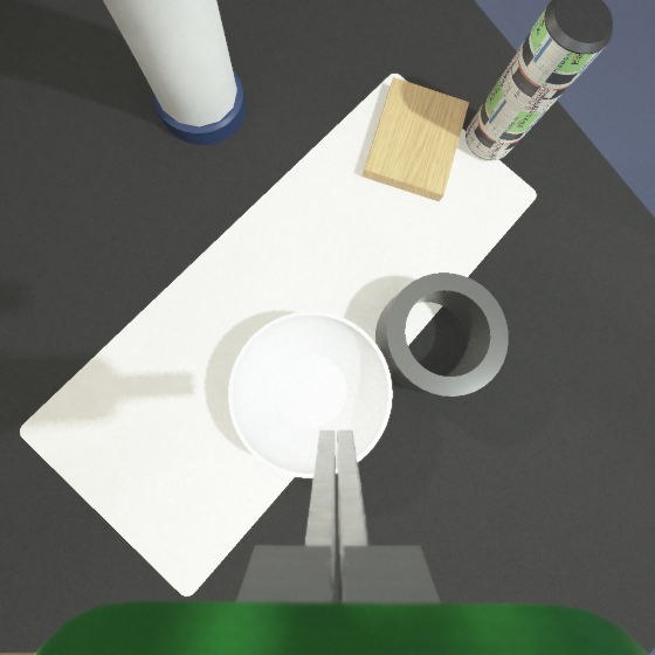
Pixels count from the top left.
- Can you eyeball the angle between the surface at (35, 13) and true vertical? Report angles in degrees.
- about 90 deg
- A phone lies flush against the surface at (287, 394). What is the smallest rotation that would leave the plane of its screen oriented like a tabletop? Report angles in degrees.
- about 0 deg
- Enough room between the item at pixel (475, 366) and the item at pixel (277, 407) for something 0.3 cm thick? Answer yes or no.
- yes
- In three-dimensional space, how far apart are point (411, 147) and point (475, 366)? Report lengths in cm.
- about 23.4 cm
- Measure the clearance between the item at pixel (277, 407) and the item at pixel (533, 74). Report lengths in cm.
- about 24.0 cm
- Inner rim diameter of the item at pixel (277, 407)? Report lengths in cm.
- about 13.2 cm
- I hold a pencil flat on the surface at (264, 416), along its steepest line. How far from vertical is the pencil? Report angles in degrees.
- about 49 deg
